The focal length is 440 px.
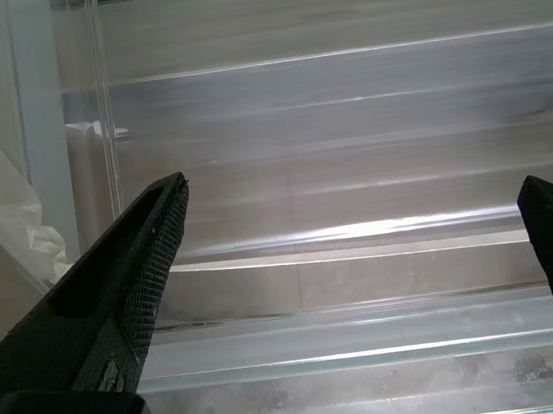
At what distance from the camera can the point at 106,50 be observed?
330mm

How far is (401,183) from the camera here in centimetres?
31.2

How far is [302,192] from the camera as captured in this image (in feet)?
1.061

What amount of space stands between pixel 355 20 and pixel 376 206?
135 mm

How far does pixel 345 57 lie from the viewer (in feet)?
1.015

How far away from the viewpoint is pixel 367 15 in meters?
0.308

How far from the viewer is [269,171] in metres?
0.322

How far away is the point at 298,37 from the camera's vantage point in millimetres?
312

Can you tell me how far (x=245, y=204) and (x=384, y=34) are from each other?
158 mm

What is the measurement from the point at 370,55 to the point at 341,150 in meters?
0.071

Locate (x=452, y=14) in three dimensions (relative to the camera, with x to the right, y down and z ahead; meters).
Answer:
(0.125, -0.137, 0.299)

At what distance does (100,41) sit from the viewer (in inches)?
13.20

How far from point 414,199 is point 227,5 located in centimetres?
19.4

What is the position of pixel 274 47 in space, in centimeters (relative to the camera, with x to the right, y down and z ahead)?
(-0.1, -11.4, 31.4)

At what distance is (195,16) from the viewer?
1.049 ft

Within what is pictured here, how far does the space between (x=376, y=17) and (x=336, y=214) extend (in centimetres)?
14.4

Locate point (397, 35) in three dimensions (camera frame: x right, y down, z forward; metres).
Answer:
(0.087, -0.123, 0.306)
